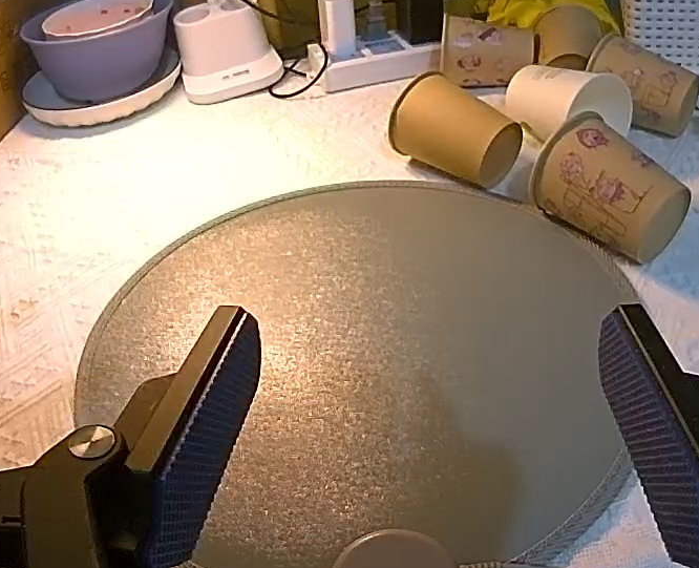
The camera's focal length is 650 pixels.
In this picture, how far from the camera is pixel (327, 145)?
=> Close to 52.3cm.
Say the depth of pixel (317, 196).
=> I'd estimate 46.1cm.
Length of the straight line joining pixel (423, 412) and pixel (317, 196)?
=> Just about 20.6cm.
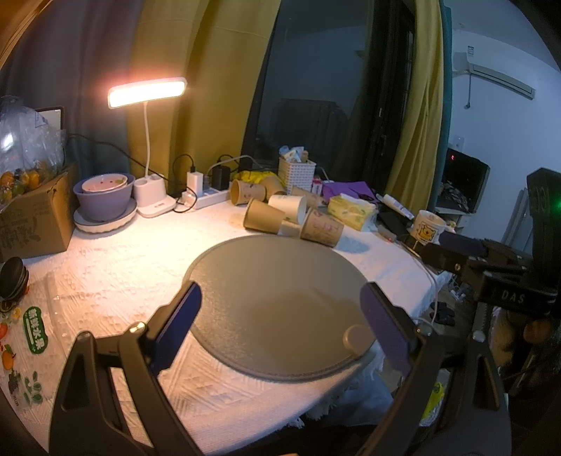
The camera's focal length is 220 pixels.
In this picture, how far from the camera is pixel (137, 316)?
=> Close to 22.0cm.
Say the depth of pixel (344, 118).
=> I'd estimate 98.9cm.
Length of the straight line joining pixel (286, 98) and pixel (344, 118)?
=> Just about 44.1cm.
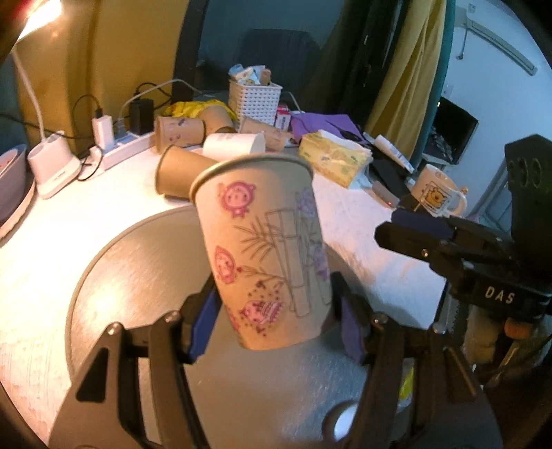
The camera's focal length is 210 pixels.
In this picture, how far from the camera is pixel (257, 383)?
=> Close to 13.0cm.
Say the depth of pixel (117, 216).
=> I'd estimate 21.6cm.
Length of the straight line joining pixel (195, 144) and pixel (117, 216)?
=> Just about 20.1cm.
